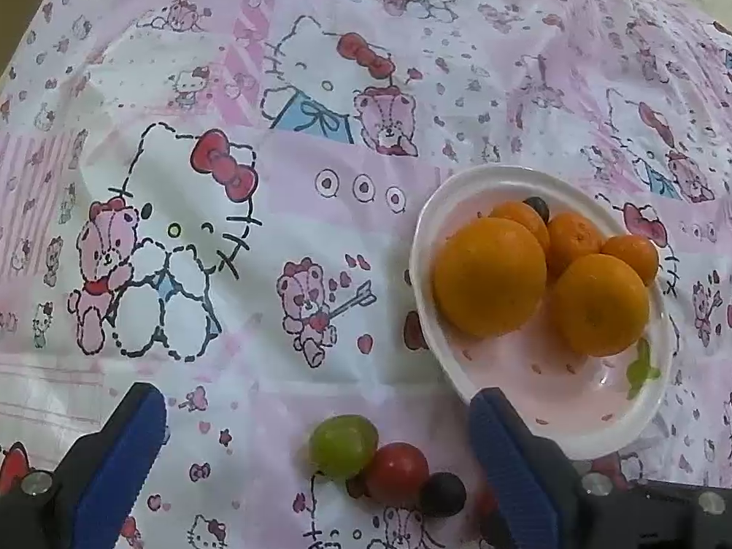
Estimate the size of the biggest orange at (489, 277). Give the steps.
Physical size ≈ 6.1 cm
Edge pixels: (489, 217), (489, 336)
Size in pixels = 336 − 217 = 119 px
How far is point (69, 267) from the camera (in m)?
0.21
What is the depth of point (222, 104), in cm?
26.0
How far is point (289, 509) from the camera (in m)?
0.18
